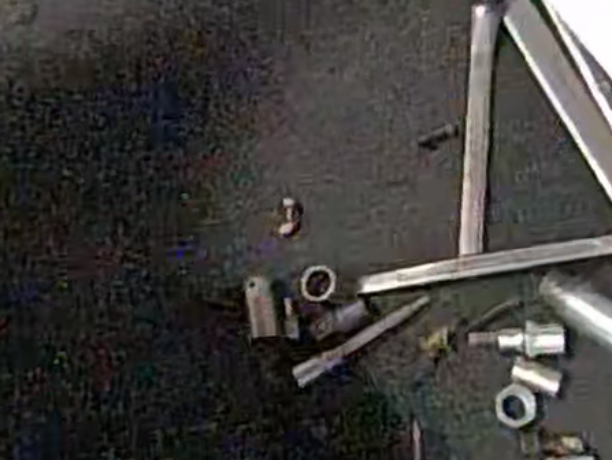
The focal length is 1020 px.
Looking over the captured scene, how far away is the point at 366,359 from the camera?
60.2 centimetres

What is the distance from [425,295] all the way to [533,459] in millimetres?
113

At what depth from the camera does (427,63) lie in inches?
26.26

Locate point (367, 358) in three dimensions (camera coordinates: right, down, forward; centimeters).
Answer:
(3.6, 7.5, 60.3)

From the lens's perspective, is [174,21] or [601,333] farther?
[174,21]

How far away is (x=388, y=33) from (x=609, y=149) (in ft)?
0.54

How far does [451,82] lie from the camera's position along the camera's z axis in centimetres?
66.3

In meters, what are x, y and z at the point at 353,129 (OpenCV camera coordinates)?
(0.031, -0.065, 0.659)

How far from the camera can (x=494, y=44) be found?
2.179ft

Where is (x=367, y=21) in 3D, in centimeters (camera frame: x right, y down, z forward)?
(4.1, -14.0, 67.9)

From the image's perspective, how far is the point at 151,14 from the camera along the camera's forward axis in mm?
689

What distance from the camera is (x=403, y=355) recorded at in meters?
0.60

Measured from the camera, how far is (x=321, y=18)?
26.87 inches

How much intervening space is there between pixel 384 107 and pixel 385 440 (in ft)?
0.70

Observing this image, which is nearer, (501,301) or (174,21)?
(501,301)

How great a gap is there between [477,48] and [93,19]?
0.26 m

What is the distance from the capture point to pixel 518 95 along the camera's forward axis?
2.148 ft

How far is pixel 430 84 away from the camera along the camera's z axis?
2.182 ft

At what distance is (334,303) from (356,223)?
0.06m

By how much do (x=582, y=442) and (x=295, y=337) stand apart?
0.17m
